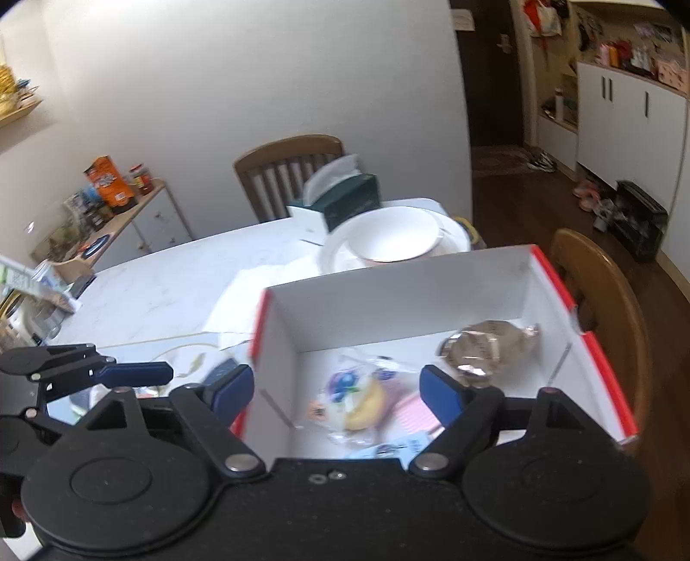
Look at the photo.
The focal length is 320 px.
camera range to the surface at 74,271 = 773 millimetres
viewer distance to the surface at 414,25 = 816 millimetres
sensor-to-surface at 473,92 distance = 2215 millimetres
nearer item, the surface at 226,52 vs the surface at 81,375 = The surface at 81,375
